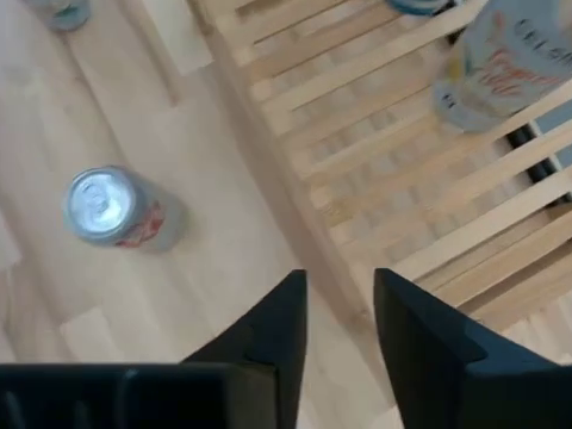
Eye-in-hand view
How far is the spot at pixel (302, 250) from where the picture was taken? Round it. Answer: About 41cm
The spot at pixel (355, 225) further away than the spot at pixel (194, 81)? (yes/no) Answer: No
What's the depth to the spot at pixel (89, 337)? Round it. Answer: About 40cm
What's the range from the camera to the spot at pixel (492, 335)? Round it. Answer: About 6cm
